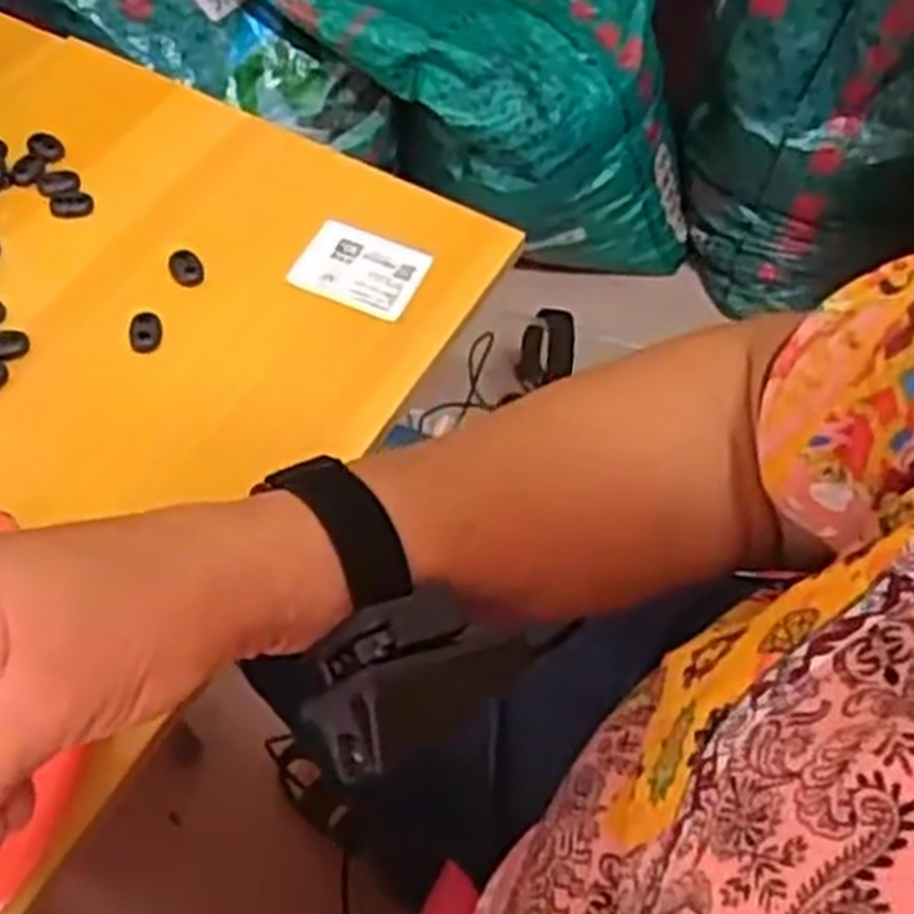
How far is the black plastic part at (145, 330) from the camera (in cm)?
50.5
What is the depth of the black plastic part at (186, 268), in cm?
52.7
